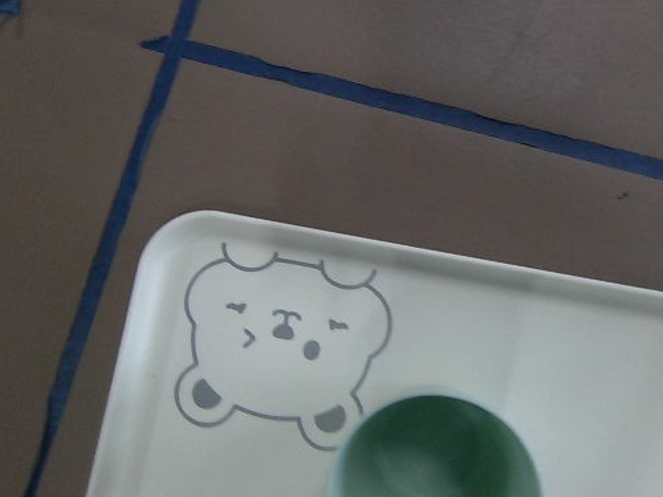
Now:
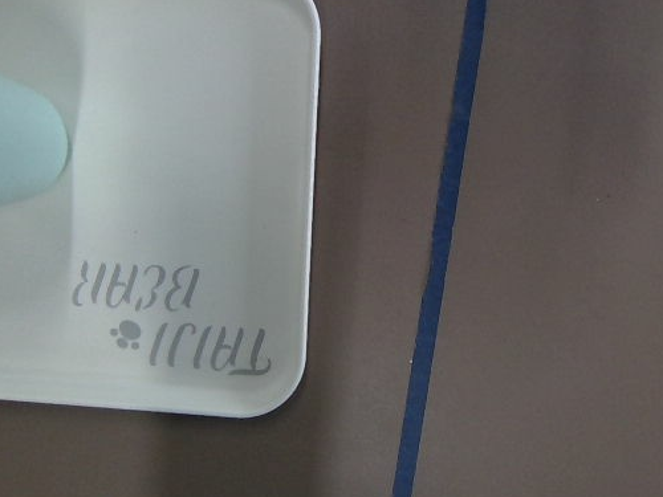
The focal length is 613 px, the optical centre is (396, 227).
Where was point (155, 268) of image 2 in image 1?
out of view
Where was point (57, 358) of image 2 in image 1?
out of view
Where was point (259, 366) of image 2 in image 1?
out of view
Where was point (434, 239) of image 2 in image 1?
out of view
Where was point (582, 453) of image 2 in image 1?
out of view
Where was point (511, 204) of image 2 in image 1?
out of view
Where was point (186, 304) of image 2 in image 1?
out of view
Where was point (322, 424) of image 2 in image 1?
out of view
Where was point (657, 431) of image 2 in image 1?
out of view
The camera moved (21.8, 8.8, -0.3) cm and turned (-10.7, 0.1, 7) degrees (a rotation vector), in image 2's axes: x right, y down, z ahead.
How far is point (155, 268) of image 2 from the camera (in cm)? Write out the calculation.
Same point in image 1: out of view, so can't triangulate
Depth by eye ≈ 31.7 cm
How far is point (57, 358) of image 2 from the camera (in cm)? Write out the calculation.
Same point in image 1: out of view, so can't triangulate
Depth by eye ≈ 32.2 cm
